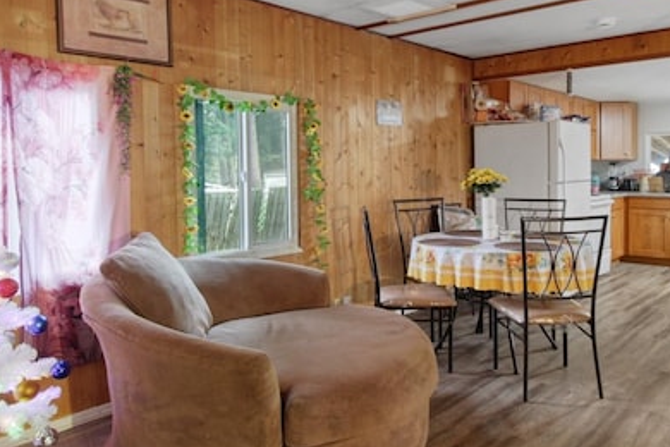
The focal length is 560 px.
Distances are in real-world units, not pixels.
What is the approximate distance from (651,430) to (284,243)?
8.19ft

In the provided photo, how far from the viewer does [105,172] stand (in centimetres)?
298

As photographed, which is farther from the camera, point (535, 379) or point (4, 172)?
point (535, 379)

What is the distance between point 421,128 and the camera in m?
5.18

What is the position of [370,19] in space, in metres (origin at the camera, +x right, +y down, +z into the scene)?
(0.28, -1.57, 4.20)

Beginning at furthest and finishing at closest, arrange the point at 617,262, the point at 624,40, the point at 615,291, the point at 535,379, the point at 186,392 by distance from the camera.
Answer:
the point at 617,262, the point at 615,291, the point at 624,40, the point at 535,379, the point at 186,392

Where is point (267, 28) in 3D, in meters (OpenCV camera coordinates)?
(-0.46, -1.35, 3.81)

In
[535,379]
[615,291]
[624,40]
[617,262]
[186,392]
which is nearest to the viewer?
[186,392]

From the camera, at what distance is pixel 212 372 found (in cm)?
196

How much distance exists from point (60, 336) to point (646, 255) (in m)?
6.65

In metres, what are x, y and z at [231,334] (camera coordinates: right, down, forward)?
(-0.47, 0.51, 2.68)

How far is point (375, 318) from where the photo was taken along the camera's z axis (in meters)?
2.79

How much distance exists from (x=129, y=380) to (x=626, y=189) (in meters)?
7.27

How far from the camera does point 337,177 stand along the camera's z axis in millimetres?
4363

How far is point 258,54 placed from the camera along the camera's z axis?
377 centimetres

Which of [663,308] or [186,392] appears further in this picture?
[663,308]

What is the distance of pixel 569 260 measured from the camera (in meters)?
3.17

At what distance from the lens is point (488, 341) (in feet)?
13.3

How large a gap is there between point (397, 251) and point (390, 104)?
4.29 ft

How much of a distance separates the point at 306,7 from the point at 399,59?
127 centimetres

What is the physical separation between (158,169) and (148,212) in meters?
0.25

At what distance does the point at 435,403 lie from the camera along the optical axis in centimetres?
304

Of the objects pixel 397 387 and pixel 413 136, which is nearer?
pixel 397 387
